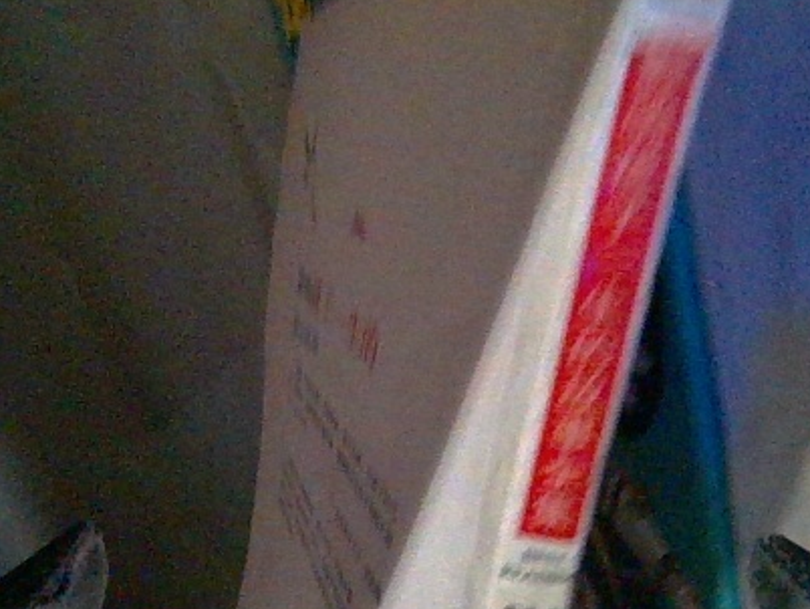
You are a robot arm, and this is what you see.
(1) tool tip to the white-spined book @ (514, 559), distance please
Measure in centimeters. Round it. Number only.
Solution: 3
